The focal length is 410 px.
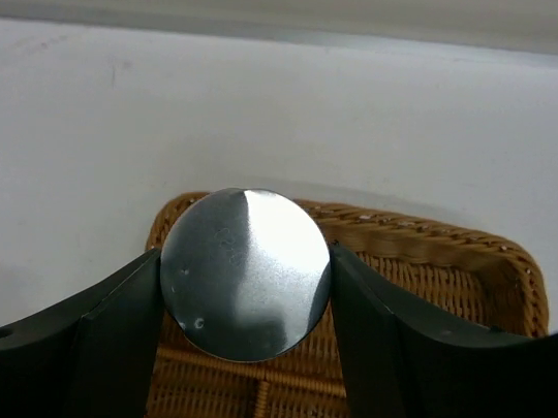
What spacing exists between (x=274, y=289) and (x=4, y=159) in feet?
1.269

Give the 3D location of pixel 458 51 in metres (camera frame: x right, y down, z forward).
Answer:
(0.187, -0.165, 0.428)

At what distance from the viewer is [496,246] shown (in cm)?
30.6

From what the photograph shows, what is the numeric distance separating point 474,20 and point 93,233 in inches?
16.98

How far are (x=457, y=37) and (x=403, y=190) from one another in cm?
19.1

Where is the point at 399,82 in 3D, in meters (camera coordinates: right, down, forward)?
(0.122, -0.130, 0.417)

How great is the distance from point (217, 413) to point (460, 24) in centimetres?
43.7

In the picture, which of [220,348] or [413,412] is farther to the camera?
[220,348]

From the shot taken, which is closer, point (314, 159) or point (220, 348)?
point (220, 348)

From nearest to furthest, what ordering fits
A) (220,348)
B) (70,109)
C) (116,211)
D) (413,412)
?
1. (413,412)
2. (220,348)
3. (116,211)
4. (70,109)

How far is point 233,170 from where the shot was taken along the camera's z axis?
0.389 meters

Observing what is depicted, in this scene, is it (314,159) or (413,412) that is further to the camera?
(314,159)

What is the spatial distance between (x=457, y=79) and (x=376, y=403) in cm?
40.2

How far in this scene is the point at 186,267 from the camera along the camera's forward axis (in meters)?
0.133

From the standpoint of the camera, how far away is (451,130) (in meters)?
0.401

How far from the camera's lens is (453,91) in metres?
0.414

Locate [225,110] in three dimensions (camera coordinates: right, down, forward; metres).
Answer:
(-0.054, -0.099, 0.408)

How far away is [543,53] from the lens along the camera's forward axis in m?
0.431

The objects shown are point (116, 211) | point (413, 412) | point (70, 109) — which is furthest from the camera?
point (70, 109)

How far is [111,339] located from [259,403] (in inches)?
8.37

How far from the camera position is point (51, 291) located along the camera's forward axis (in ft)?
1.169

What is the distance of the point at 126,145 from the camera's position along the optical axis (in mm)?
397

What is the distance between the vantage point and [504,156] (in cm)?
39.2
